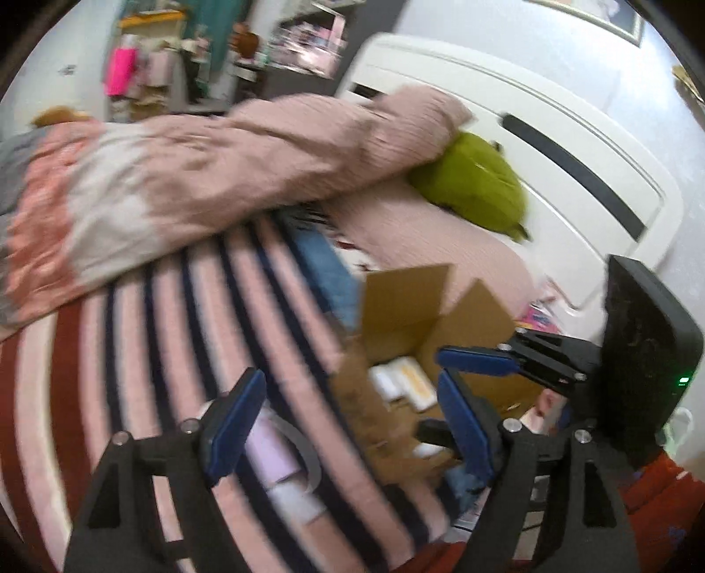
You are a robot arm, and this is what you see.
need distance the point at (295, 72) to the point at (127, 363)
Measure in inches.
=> 53.6 inches.
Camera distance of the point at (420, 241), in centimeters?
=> 50.4 centimeters.
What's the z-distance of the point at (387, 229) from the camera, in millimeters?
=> 521 millimeters.
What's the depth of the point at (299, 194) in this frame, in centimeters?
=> 50.1 centimeters.
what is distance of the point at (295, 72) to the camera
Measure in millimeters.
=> 940 millimeters.
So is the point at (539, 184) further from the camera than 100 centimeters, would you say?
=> No.
